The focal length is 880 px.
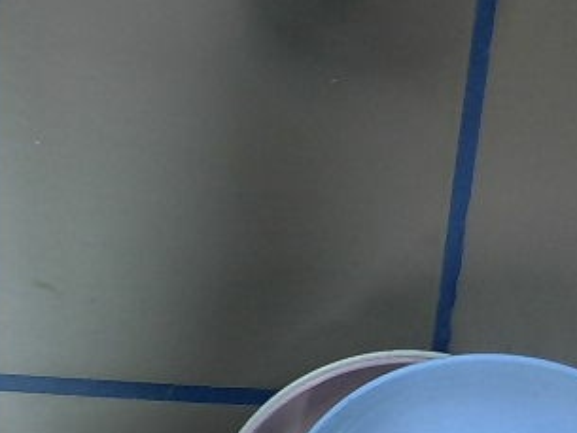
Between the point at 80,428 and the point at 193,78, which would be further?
the point at 80,428

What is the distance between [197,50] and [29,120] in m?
0.09

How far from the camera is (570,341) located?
0.49m

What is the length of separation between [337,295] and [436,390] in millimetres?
68

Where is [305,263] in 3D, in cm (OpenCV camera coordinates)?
(0.9, 2.5, 46.5)

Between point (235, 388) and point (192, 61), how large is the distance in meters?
0.18

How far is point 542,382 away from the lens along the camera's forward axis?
445 millimetres

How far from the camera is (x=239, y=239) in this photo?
0.46 meters

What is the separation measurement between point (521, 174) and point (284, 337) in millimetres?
147

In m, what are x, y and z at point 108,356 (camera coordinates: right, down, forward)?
(-0.097, 0.076, 0.464)

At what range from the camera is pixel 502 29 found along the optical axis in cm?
45.2

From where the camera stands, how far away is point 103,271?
0.45 m

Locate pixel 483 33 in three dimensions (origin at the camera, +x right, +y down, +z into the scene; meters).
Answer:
(0.095, -0.090, 0.452)

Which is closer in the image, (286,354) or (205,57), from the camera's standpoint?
(205,57)

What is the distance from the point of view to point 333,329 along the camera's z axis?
474 millimetres

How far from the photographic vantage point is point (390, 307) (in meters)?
0.47

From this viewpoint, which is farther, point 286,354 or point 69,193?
point 286,354

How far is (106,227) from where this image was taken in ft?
1.48

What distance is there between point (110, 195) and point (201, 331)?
8.8cm

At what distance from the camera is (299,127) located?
17.75 inches

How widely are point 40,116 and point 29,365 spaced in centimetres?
13.5
